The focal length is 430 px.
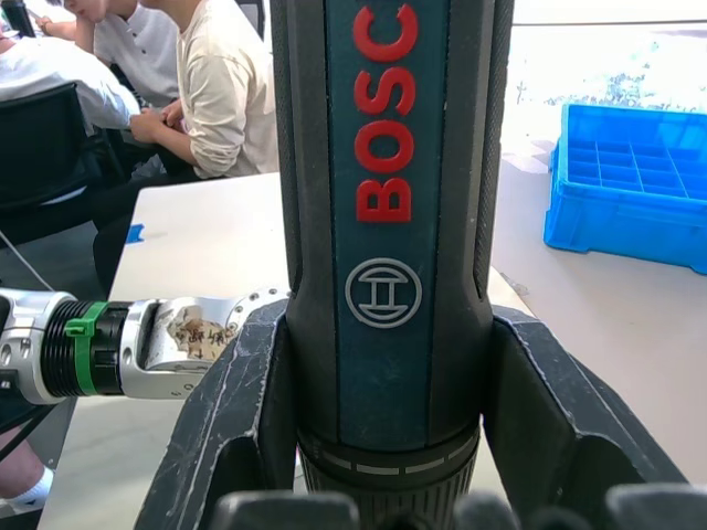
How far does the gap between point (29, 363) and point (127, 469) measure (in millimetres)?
94

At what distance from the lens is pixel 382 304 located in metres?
0.069

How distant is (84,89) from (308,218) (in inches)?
50.26

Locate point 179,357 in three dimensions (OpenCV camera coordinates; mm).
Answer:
(-102, 55, 248)

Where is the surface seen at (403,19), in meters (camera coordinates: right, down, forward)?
(0.006, -0.033, 0.058)

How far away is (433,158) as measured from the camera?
6.2cm

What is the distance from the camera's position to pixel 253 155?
3.476ft

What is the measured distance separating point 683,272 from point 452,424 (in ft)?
1.567

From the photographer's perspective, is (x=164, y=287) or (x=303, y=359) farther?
(x=164, y=287)

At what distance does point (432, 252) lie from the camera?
0.066m

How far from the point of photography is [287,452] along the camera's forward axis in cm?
6.9

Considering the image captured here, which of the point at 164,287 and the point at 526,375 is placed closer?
the point at 526,375

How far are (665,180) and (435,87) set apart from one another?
0.612m

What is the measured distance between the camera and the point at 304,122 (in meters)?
0.063

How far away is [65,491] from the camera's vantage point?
266mm

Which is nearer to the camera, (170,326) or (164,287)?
(170,326)

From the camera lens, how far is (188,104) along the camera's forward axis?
0.946 meters

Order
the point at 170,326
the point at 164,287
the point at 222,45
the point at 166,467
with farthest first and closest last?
the point at 222,45 > the point at 164,287 > the point at 170,326 > the point at 166,467

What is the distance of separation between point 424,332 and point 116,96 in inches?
53.50

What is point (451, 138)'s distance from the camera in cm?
6.1

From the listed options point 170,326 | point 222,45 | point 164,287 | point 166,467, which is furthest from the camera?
point 222,45

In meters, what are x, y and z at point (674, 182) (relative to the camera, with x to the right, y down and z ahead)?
(0.394, -0.098, 0.534)

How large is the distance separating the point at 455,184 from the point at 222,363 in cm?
4.5
